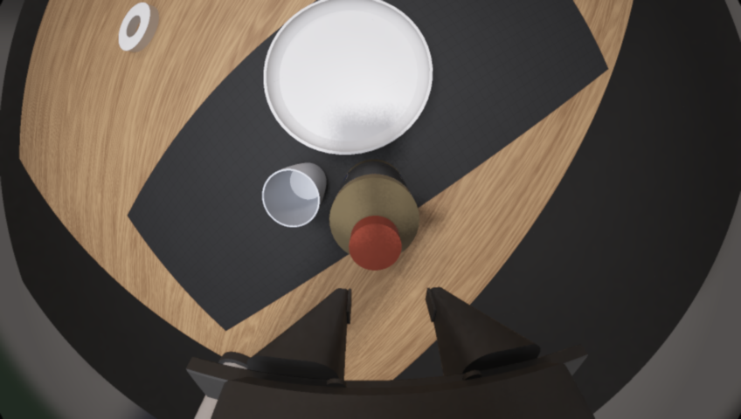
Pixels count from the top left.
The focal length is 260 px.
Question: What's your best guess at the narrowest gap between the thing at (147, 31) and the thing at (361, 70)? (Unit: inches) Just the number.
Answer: 7.7

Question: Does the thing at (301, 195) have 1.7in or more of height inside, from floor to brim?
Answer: Yes.

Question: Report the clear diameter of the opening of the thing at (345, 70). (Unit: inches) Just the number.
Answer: 6.1

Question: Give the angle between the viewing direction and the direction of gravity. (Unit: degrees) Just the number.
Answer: 19

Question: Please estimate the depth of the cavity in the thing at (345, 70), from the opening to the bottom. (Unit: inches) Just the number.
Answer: 0.5

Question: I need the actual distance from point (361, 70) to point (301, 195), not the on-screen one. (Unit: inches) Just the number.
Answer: 5.6

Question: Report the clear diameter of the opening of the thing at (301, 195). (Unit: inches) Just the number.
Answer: 1.9

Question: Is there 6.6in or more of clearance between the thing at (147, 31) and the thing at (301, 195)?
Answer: Yes.

